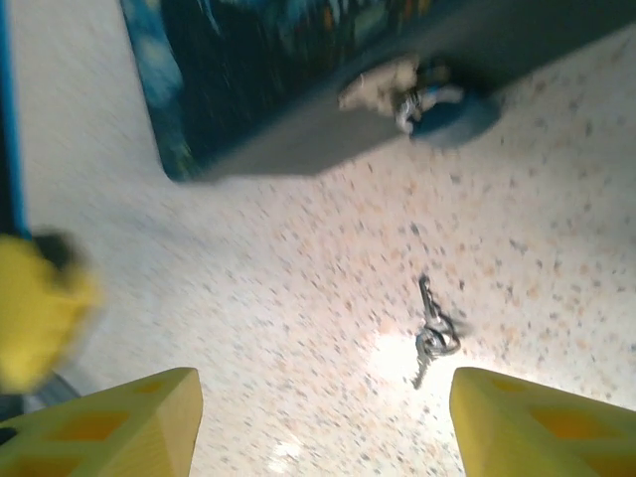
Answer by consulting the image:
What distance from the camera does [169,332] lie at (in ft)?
0.983

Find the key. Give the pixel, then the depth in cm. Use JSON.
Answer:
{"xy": [432, 338], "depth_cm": 16.5}

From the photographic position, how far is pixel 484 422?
76 millimetres

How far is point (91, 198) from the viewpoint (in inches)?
14.22

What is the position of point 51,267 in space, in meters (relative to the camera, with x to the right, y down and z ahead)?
(-0.088, 0.008, 0.126)

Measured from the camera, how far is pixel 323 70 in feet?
0.308

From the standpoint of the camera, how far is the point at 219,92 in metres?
0.119

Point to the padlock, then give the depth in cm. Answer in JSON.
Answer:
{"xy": [442, 107], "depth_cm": 12.0}

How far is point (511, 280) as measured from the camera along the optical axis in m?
0.143

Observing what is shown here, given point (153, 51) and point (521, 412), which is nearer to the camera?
point (521, 412)

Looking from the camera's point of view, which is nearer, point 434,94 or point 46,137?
point 434,94

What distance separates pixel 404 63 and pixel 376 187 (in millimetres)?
84

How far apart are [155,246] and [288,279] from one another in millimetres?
139

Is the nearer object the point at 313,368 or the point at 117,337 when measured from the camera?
the point at 313,368

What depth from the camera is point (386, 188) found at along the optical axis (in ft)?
0.559

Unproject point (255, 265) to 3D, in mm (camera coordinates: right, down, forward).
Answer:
(-37, 14, 229)

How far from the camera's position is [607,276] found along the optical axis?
0.409 feet

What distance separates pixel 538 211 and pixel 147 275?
0.280 metres

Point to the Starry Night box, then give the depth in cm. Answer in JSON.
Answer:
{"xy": [298, 60], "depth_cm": 9.8}

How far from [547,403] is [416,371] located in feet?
0.339
